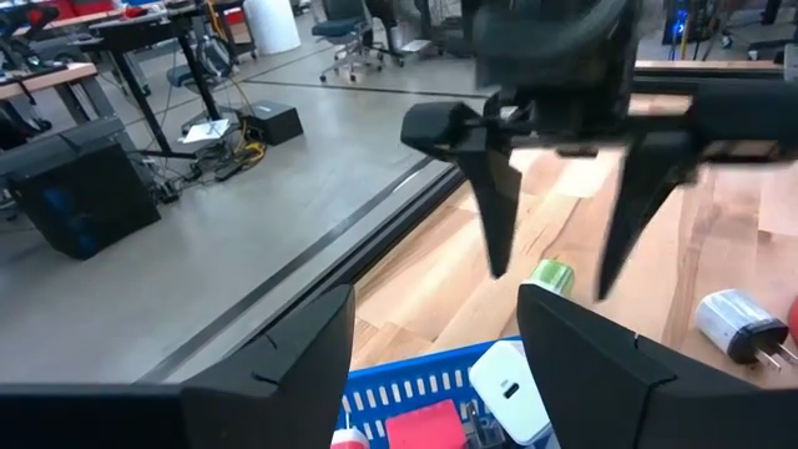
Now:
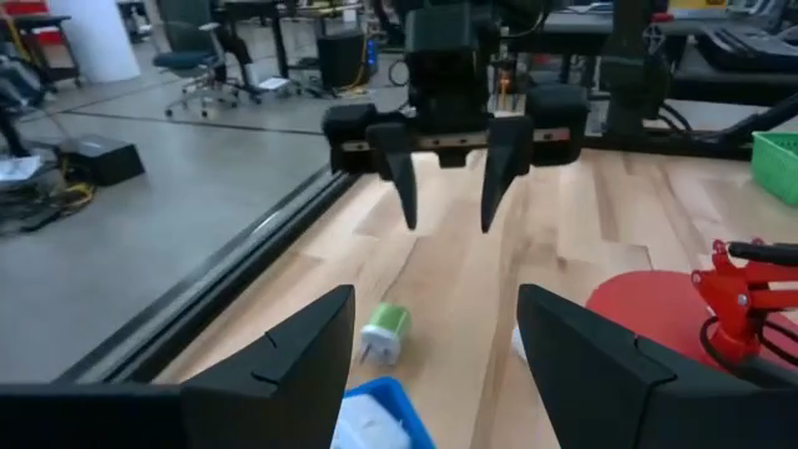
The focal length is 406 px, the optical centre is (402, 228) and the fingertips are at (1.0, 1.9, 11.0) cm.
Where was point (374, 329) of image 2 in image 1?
[536, 282]
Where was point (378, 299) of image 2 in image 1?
[537, 256]
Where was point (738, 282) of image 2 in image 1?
out of view
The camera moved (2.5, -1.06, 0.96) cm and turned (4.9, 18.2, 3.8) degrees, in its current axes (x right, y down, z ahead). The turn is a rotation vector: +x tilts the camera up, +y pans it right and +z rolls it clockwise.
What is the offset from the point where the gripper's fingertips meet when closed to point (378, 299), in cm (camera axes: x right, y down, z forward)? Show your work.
In image 1: (537, 256)
Lens distortion: small
Without the rotation = (537, 256) rotated by (-4.9, -18.2, -3.8) degrees = (407, 285)
Parallax in x = 407 − 378 = 29 px
Pixels from centre = 407 − 402 = 5 px
Depth = (focal length × move right − pixels from centre × move ahead) / parallax = (406 × 2.5 − 5 × 0.96) / 29 = (1015 − 4.8) / 29 = 1010.2 / 29 = 34.8 cm
Right of the camera = (x − centre x) × depth / focal length = (378 − 402) × 34.8 / 406 = -2.1 cm
Down from the camera = (y − centre y) × depth / focal length = (299 − 228) × 34.8 / 406 = 6.1 cm
From the fingertips = (right, down, depth) − fingertips = (-2.1, 6.1, 34.8) − (1.0, 1.9, 11.0) = (-3.1, 4.2, 23.8) cm
If I closed now, would that point be between the fingertips? no
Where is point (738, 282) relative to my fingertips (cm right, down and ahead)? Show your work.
In image 1: out of view, so can't triangulate
Estimated depth ≈ 23.4 cm
Right of the camera ≈ 19.7 cm
Down from the camera ≈ 3.2 cm
From the fingertips = (right, down, depth) − fingertips = (19.7, 3.2, 23.4) − (1.0, 1.9, 11.0) = (18.7, 1.3, 12.4) cm
If I closed now, would that point be between the fingertips? no
